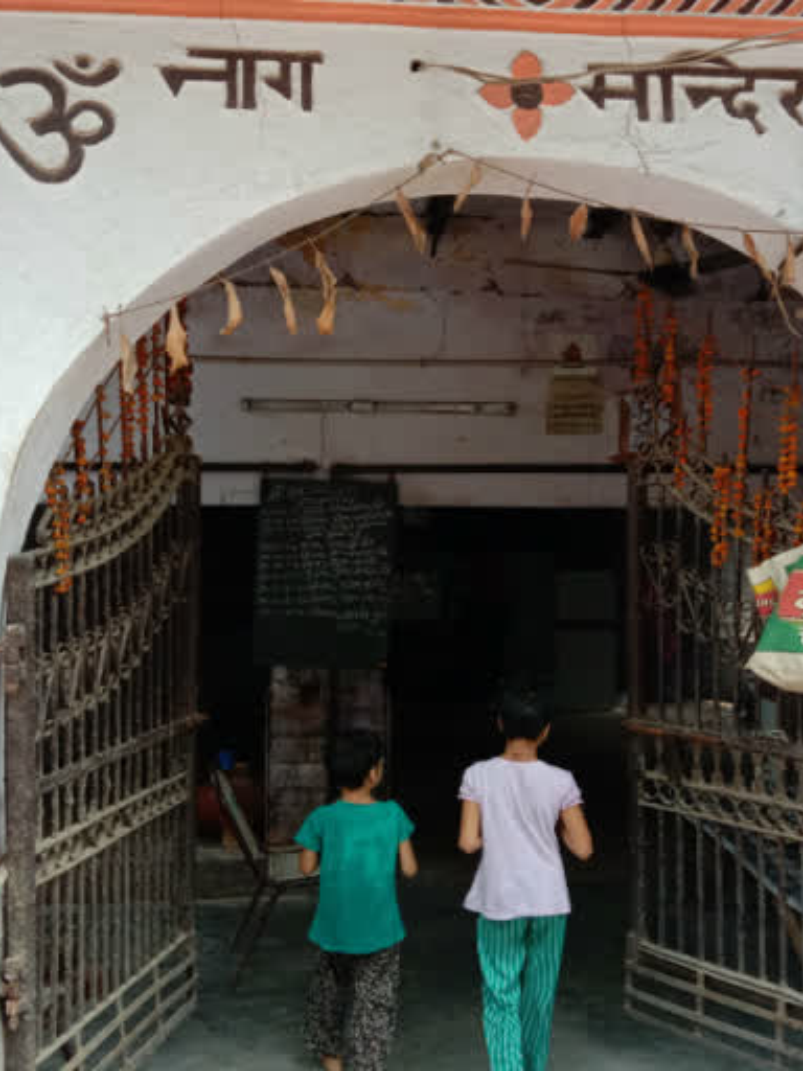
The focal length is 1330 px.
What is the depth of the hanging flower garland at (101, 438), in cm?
400.8
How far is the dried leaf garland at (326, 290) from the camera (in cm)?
364.1
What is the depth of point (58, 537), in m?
3.713
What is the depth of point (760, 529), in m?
4.211
